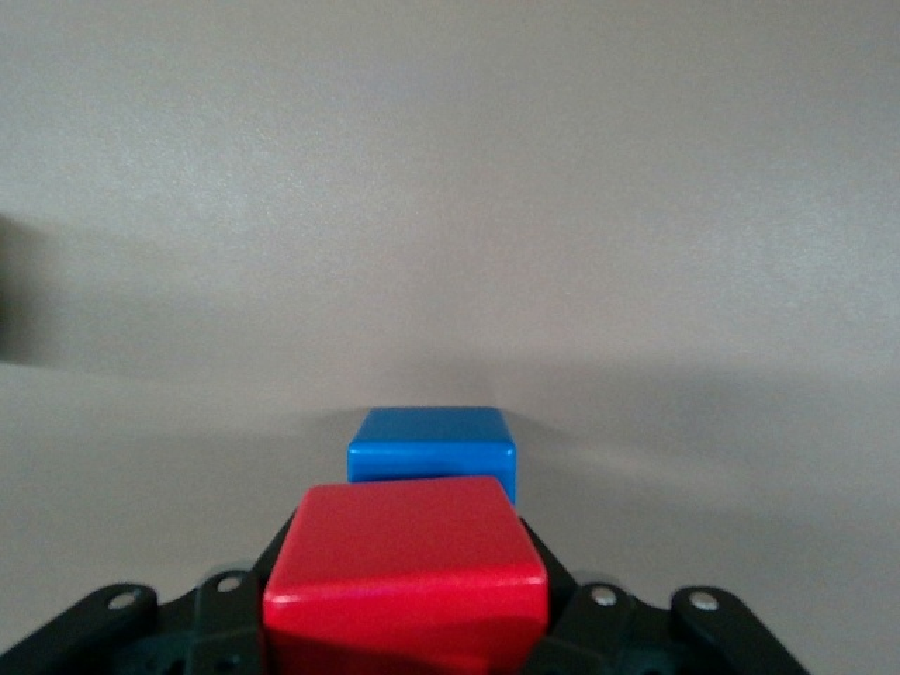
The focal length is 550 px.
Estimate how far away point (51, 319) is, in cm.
20.5
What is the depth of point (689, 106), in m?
0.20
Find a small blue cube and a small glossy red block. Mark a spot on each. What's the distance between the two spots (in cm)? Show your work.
Small blue cube: at (432, 452), depth ≈ 15.9 cm
Small glossy red block: at (405, 577), depth ≈ 10.1 cm
Difference in the image plane ≈ 1.2 cm
Depth difference = 15.9 - 10.1 = 5.8 cm
Straight-line distance = √(difference in the image plane² + depth difference²) = √(1.2² + 5.8²) = 5.9 cm
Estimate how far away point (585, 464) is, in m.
0.21
